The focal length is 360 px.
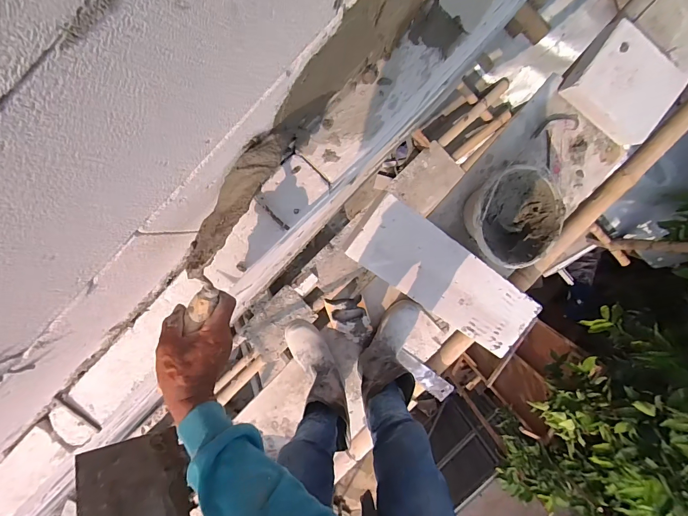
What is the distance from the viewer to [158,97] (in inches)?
8.90

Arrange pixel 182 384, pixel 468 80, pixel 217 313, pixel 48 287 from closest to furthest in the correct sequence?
1. pixel 48 287
2. pixel 182 384
3. pixel 217 313
4. pixel 468 80

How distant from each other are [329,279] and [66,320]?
7.812ft

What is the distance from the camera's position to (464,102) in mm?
2612

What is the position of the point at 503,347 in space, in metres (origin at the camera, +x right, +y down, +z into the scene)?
(0.467, 0.262, 1.057)

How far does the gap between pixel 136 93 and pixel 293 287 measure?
2.526 m

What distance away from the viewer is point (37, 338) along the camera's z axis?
355mm

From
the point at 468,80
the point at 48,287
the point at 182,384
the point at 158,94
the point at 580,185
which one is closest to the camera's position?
the point at 158,94

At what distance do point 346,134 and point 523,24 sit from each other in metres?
1.752

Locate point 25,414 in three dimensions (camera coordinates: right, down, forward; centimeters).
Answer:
(-46.1, 22.6, 52.2)

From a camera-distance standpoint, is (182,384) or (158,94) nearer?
(158,94)

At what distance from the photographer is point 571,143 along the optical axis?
982mm

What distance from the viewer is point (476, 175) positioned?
0.977 metres

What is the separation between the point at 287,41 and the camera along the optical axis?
0.308 meters

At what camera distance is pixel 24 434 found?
1.877 ft

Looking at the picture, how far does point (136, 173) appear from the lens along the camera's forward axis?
275 mm

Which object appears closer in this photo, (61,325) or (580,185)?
(61,325)

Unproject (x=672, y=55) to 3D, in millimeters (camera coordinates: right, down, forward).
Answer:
(884, -544, 969)

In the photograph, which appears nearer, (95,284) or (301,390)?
(95,284)

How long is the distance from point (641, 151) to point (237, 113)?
1.289 meters

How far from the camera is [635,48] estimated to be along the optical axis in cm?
84.4

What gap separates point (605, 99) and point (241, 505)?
1.146m

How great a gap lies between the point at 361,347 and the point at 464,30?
812 mm
